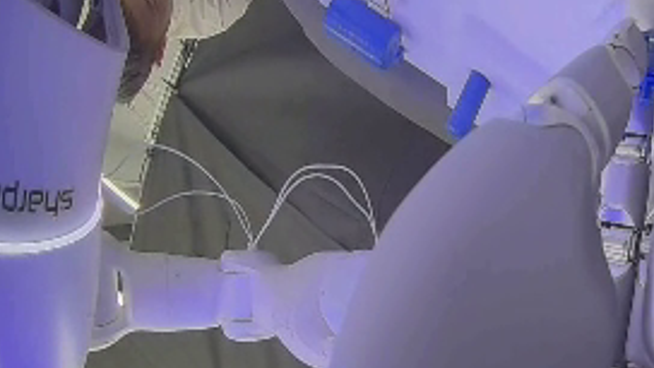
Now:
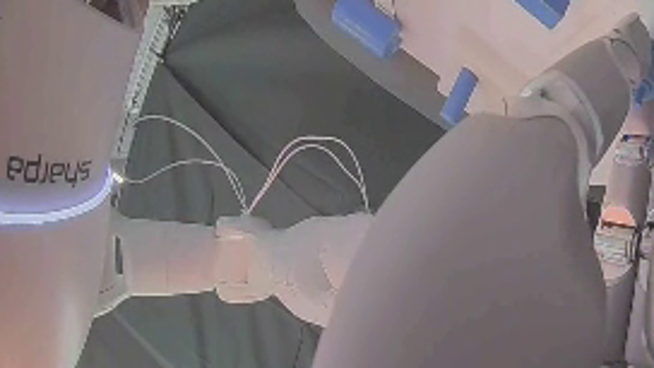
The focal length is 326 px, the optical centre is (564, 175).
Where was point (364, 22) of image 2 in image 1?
[357, 27]
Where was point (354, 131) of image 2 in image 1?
[367, 157]
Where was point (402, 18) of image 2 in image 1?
[399, 17]
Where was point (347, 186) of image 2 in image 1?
[355, 215]
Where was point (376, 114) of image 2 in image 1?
[388, 139]
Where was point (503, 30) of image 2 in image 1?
[518, 8]
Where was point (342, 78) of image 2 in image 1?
[353, 103]
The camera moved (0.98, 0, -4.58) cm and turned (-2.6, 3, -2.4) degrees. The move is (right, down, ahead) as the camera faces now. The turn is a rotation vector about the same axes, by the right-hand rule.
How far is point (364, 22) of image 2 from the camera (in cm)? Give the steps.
In image 1: (357, 27)
Lens distortion: too large to triangulate
Estimated depth: about 24.6 cm
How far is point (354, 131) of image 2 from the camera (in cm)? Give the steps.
In image 1: (367, 157)
Lens distortion: too large to triangulate
Estimated depth: about 112.8 cm
